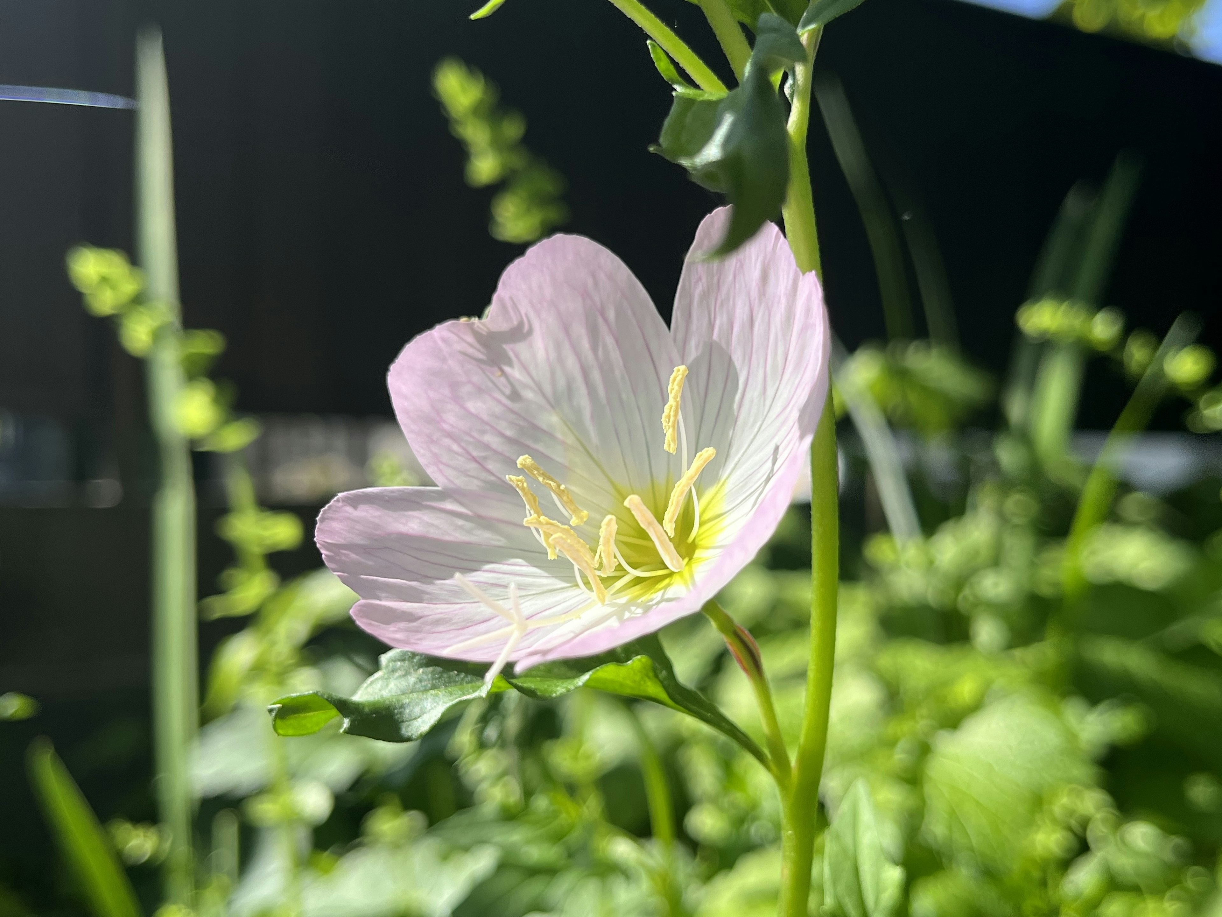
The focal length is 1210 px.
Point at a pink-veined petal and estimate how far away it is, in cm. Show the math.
Pixel: (750, 370)
Endpoints: (726, 208), (758, 548)
Size in the image = sqrt((758 - 726)^2 + (548 - 208)^2) = 342 px
True size: about 3.0 cm
Depth = focal length * true size / size in the image = 1210 * 3.0 / 342 = 10.6 cm
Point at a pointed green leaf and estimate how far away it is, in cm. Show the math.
Pixel: (457, 684)
Endpoints: (270, 709), (710, 702)
Size in the image = sqrt((710 - 270)^2 + (709 - 702)^2) = 440 px
True size: about 3.7 cm
Depth = focal length * true size / size in the image = 1210 * 3.7 / 440 = 10.2 cm
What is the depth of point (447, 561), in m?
0.112
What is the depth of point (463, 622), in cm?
10.7
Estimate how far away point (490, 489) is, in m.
0.117
